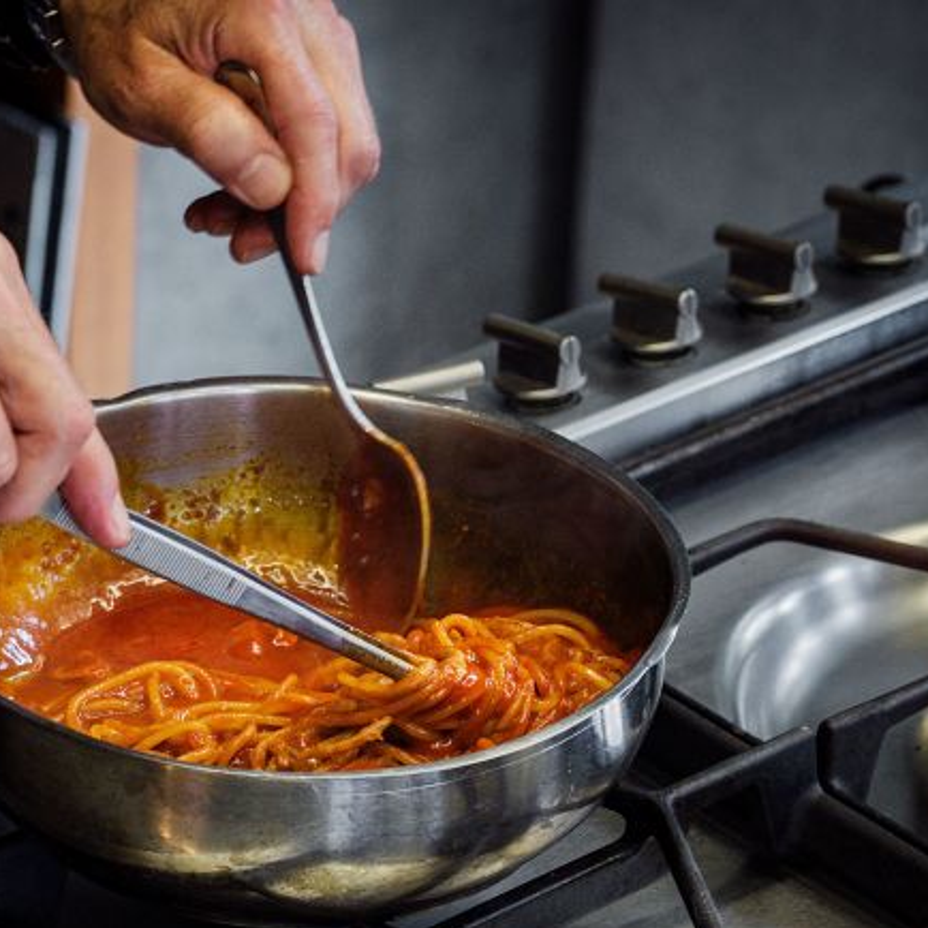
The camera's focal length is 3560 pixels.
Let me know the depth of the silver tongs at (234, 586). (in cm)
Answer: That's 111.0 cm.
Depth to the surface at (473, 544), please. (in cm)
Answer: The camera is 122.6 cm from the surface at (473, 544).
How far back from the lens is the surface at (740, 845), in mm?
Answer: Around 1144 mm.
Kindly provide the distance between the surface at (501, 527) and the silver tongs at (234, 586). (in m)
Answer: About 0.142 m apart.
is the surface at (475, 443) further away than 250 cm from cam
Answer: no
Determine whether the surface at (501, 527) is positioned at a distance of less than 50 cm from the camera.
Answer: no
